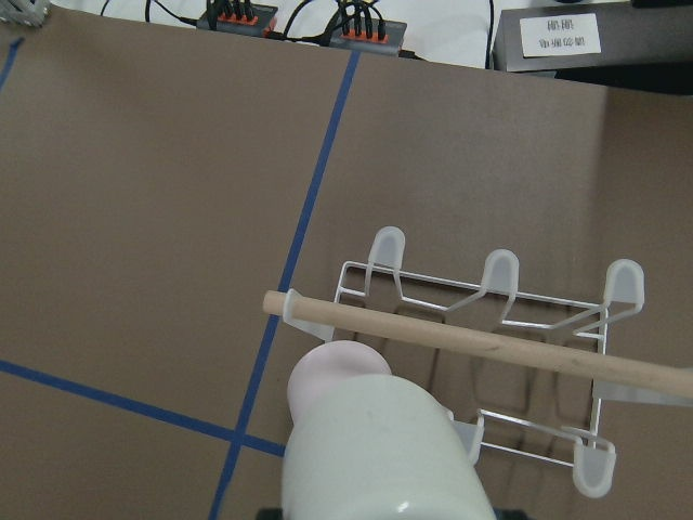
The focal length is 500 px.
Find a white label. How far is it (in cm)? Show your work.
Pixel: (558, 35)
Edge pixels: (521, 38), (598, 33)
Apparent span = √((598 − 521)² + (38 − 33)²) = 77 px
Real span ≈ 8.0 cm
Distance = focal length × real span ÷ apparent span = 500 × 8.0 ÷ 77 = 51.9 cm
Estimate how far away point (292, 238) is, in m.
0.48
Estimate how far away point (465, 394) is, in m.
0.43
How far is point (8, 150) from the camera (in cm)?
55.1
